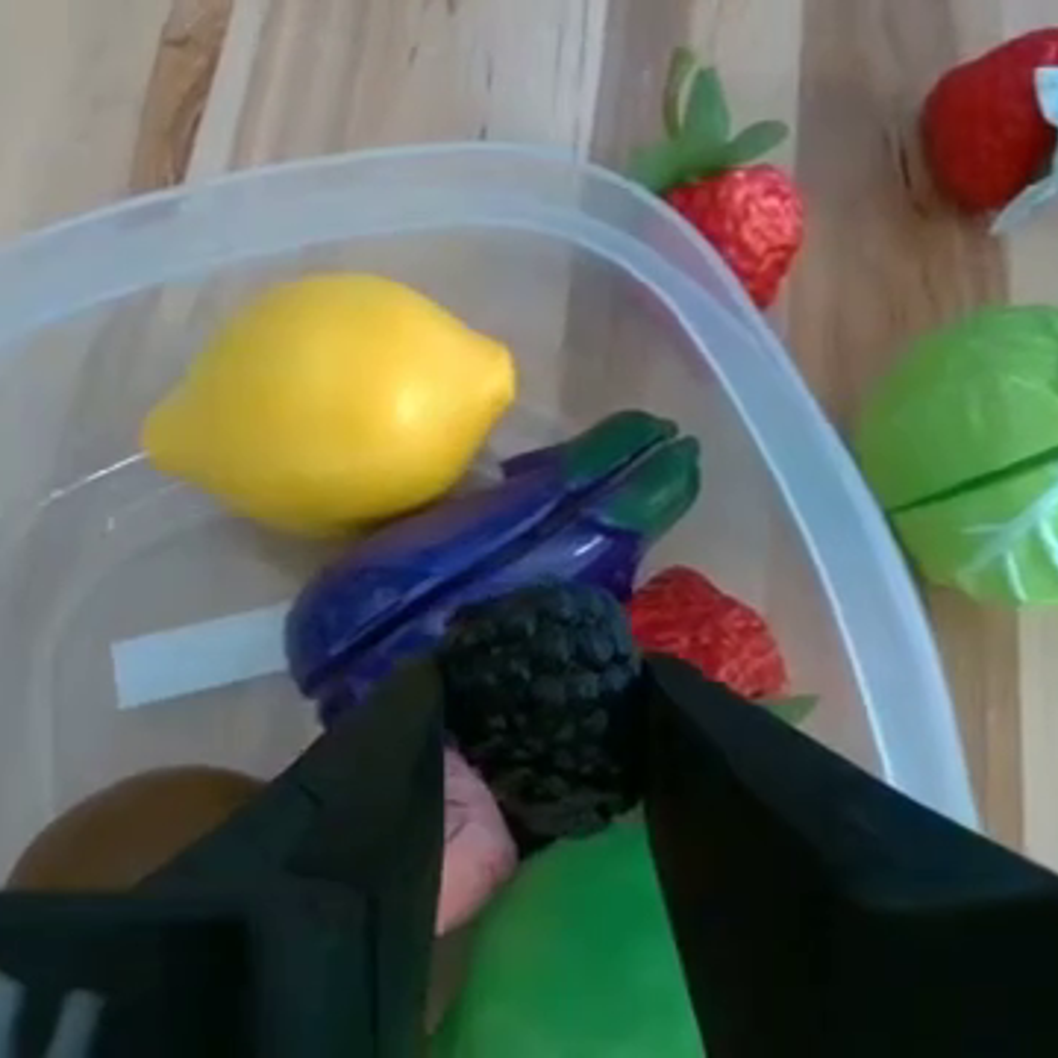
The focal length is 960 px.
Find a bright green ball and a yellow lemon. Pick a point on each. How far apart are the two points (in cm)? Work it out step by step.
Bright green ball: at (1035, 442), depth ~ 13.9 cm
Yellow lemon: at (330, 412), depth ~ 14.5 cm
Offset in the image plane ~ 10.4 cm
Depth offset = 14.5 - 13.9 = 0.6 cm
Total distance = sqrt(offset in the image plane**2 + depth offset**2) = sqrt(10.4**2 + 0.6**2) = 10.4 cm
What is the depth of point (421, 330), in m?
0.148
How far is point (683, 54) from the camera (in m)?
0.207
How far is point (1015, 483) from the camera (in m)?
0.141
